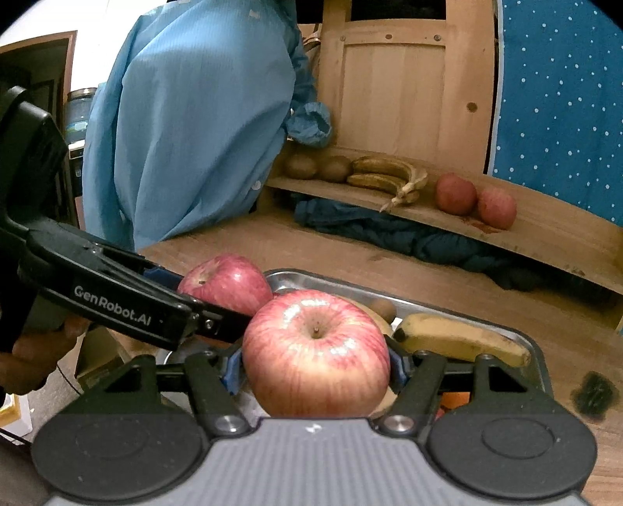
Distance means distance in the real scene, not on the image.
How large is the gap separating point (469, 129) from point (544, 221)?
198mm

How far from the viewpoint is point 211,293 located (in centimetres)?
17.2

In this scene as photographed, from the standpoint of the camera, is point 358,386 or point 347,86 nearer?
point 358,386

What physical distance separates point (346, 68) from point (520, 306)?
0.520m

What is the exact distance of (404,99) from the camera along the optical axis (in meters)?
0.438

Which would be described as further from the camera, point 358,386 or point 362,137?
point 362,137

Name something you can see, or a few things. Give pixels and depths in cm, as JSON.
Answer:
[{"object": "blue garment", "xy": [187, 117], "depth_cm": 35.6}]

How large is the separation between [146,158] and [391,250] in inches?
15.99

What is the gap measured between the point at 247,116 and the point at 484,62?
1.348 feet

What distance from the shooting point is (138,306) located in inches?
4.04

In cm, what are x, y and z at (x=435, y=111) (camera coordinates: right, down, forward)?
(20.8, -27.4, 41.4)

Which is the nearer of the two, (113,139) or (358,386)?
(358,386)

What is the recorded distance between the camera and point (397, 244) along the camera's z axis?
414 mm

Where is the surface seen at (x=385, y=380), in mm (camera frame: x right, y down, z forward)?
(26, 41, 99)

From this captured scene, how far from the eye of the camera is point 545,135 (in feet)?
1.037

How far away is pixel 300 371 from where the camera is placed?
0.302 feet

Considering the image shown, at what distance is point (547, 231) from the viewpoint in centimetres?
35.5

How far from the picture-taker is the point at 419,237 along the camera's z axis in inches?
15.80
